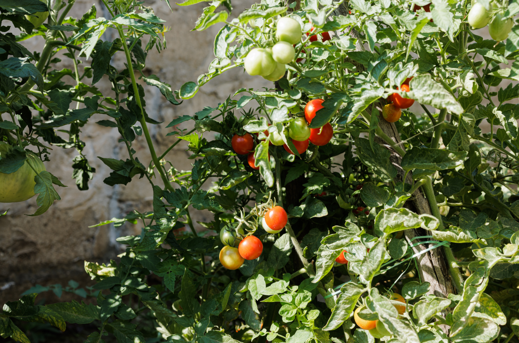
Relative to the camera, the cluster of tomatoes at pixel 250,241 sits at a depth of 0.522m.
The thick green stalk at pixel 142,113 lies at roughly 0.646m from the camera.
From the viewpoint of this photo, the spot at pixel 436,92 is 0.370m away.
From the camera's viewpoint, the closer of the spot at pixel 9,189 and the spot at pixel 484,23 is the spot at pixel 484,23.
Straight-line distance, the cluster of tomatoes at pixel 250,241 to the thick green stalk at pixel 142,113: 0.282m.
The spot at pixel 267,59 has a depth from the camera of 0.395m.
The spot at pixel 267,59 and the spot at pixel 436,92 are 0.161m apart.
